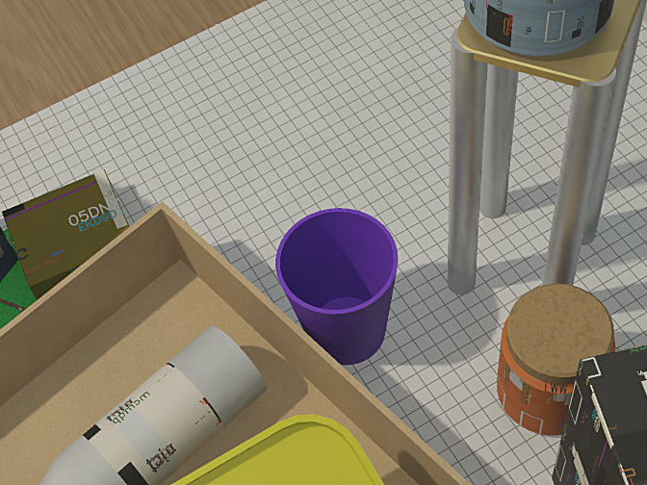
The box near (64, 229) lies at roughly 89.0 centimeters from the camera.
Weighing the jar near (549, 352) against the cup near (340, 278) for camera distance, the nearer is the jar.
From the lens, the spot at (62, 433) is about 83.1 centimeters away.
The box near (64, 229) and the cup near (340, 278) sit about 21.7 centimeters from each other.
As the crow flies, the spot at (504, 446) to the jar near (549, 352) is 10.2 centimeters.
The distance from the camera to the spot at (504, 446) comes out to 80.2 centimeters.
The z-distance from the camera to the spot at (488, 239) is 88.9 centimeters.
Measured point to point, the spot at (62, 433) and the spot at (47, 228) are 16.1 centimeters apart.
